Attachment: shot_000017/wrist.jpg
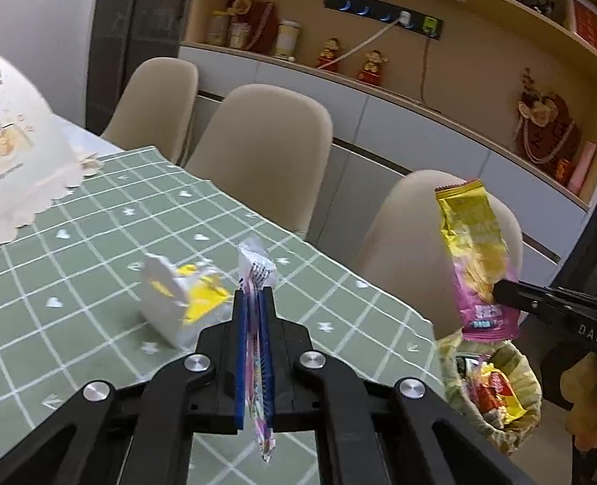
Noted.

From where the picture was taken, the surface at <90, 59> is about 1376 mm away.
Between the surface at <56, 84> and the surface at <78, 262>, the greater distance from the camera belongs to the surface at <56, 84>.
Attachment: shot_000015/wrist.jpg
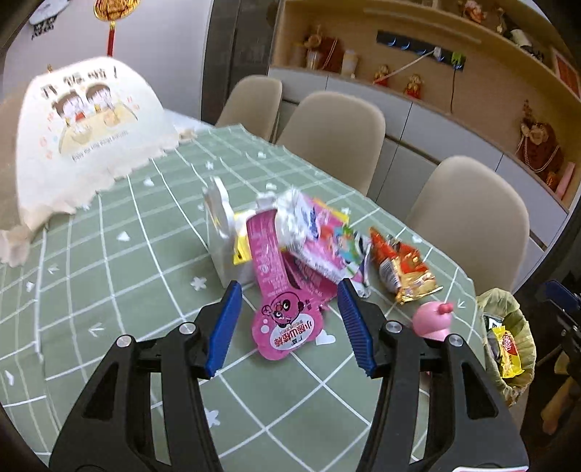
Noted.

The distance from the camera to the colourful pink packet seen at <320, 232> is 171 mm.
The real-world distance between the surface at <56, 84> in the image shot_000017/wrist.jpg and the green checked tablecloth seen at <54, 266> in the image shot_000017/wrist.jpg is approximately 1804 mm.
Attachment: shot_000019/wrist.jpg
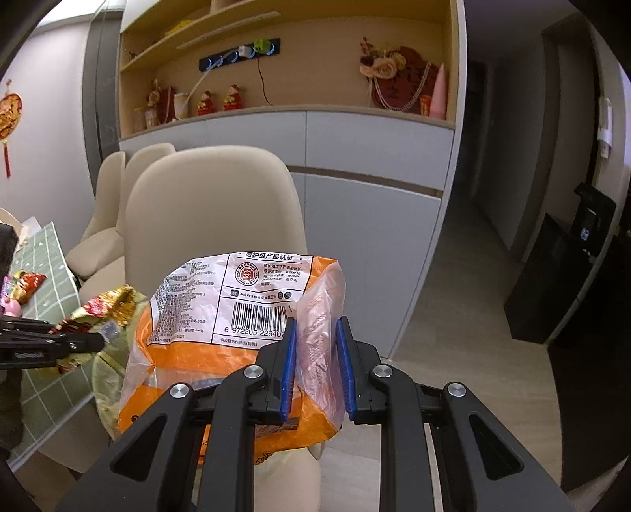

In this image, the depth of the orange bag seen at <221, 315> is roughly 120 mm.
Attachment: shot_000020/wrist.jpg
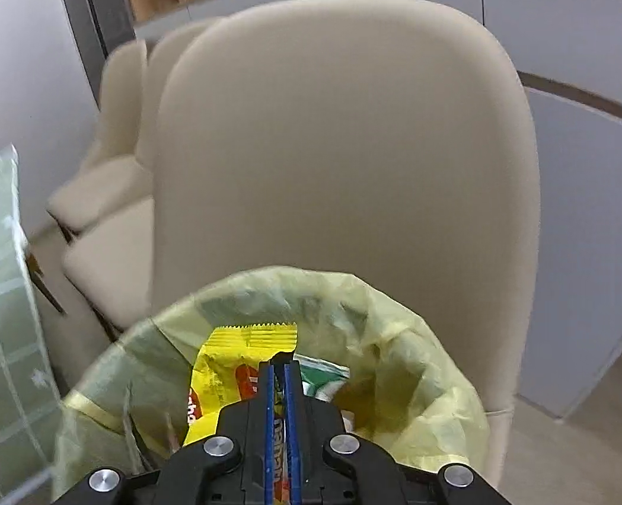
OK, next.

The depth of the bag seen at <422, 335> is 187 mm.
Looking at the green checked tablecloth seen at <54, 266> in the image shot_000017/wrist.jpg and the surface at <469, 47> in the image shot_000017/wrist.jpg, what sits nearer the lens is the green checked tablecloth seen at <54, 266> in the image shot_000017/wrist.jpg.
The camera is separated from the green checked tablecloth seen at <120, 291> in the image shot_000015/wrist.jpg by 143 mm.
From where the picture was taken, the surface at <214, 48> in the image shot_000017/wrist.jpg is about 1065 mm away.
